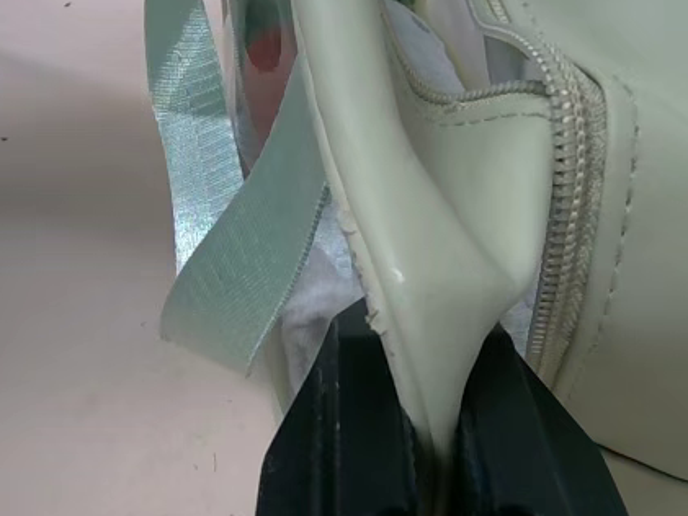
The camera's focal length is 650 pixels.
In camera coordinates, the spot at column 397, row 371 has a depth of 65 millimeters.
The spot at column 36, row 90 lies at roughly 270 millimeters from the camera.
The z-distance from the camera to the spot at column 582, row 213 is 79 millimeters.
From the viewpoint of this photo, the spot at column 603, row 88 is 78 millimeters away.
